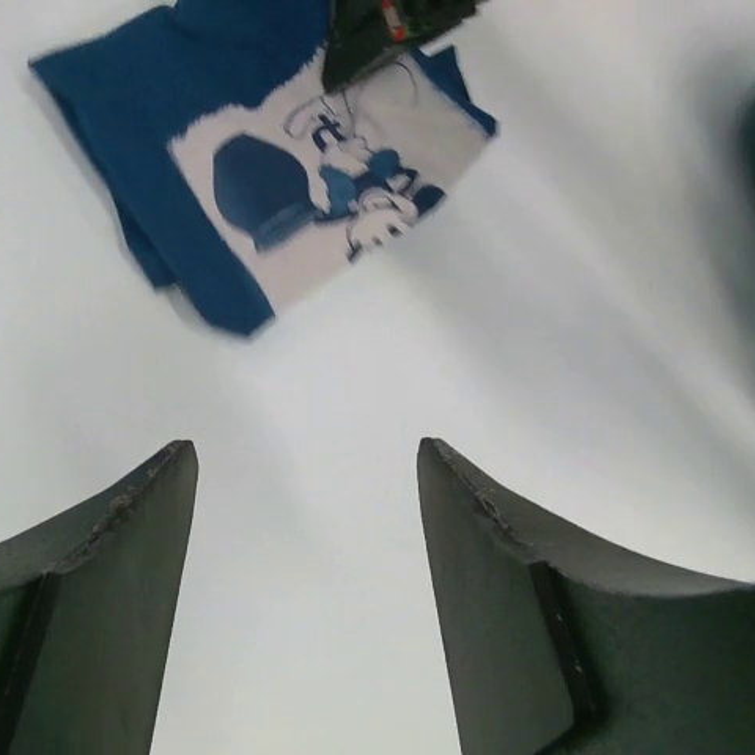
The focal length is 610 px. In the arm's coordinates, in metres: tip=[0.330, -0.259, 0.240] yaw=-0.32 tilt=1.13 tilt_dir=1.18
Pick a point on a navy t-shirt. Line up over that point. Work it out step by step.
Navy t-shirt: pixel (252, 181)
Where the gripper would land: (247, 499)
Offset right in the image ≈ -0.002 m
Offset up in the image ≈ 0.199 m
Image right, in the arm's axes = (cos(yaw), sin(yaw)) = (cos(-0.32), sin(-0.32)) = (0.949, -0.315)
Image up, in the arm's axes = (-sin(yaw), cos(yaw)) = (0.315, 0.949)
Move = offset right × image right + offset up × image up = -0.002 × (0.949, -0.315) + 0.199 × (0.315, 0.949) = (0.061, 0.189) m
Target = tip + move = (0.330, -0.259) + (0.061, 0.189) = (0.391, -0.070) m
Length of the move = √(0.061² + 0.189²) = 0.199 m
Lined up before the move (within 0.02 m)? 0.199 ≥ 0.02, so no
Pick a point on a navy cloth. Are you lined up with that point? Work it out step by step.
Navy cloth: pixel (129, 87)
Where the gripper would land: (247, 499)
Offset right in the image ≈ -0.081 m
Offset up in the image ≈ 0.259 m
Image right, in the arm's axes = (cos(yaw), sin(yaw)) = (cos(-0.32), sin(-0.32)) = (0.949, -0.315)
Image up, in the arm's axes = (-sin(yaw), cos(yaw)) = (0.315, 0.949)
Move = offset right × image right + offset up × image up = -0.081 × (0.949, -0.315) + 0.259 × (0.315, 0.949) = (0.005, 0.271) m
Target = tip + move = (0.330, -0.259) + (0.005, 0.271) = (0.335, 0.012) m
Length of the move = √(0.005² + 0.271²) = 0.271 m
Lined up (within 0.02 m)? 0.271 ≥ 0.02, so no
